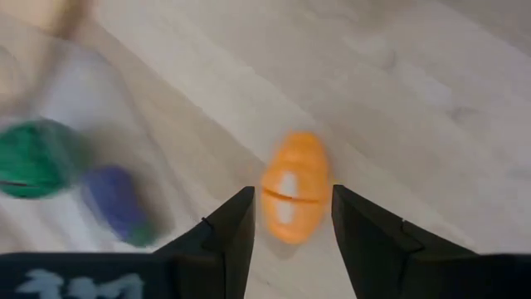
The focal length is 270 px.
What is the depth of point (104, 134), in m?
0.234
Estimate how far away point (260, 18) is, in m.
0.183
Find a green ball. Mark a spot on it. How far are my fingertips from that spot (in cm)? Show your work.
Where the fingertips would meet: at (292, 196), depth: about 10.9 cm
Green ball: at (45, 160), depth: about 19.1 cm
Forward = object depth - fingertip depth = 19.1 - 10.9 = 8.2 cm
Right of the fingertips: about -17.0 cm
Down from the fingertips: about -1.1 cm
Total distance = sqrt(forward^2 + right^2 + down^2) = sqrt(8.2^2 + (-17.0)^2 + (-1.1)^2) = 18.9 cm
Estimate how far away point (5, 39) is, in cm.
23.9
